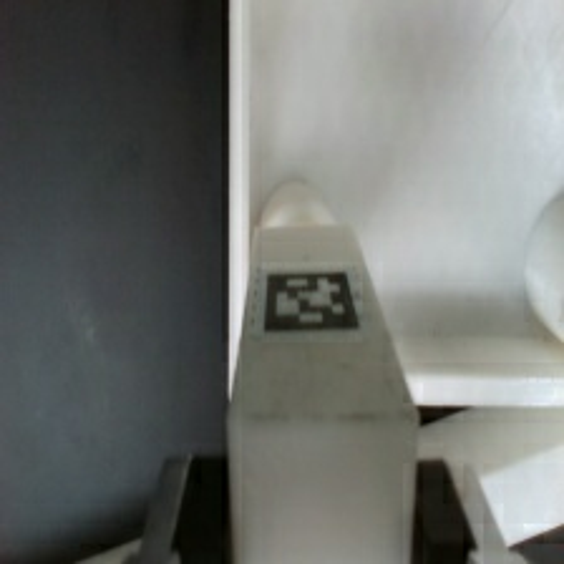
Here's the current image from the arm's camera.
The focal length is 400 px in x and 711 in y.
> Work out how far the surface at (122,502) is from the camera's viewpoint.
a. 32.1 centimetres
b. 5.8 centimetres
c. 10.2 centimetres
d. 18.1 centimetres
d
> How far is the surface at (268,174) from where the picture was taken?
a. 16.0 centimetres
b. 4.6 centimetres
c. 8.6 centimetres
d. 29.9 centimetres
a
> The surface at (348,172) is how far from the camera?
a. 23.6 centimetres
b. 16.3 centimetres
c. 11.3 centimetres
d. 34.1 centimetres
b
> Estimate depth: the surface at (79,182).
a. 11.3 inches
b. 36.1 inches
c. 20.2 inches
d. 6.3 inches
d
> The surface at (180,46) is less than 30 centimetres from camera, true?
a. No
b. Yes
b
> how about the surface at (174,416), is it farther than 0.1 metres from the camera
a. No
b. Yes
b
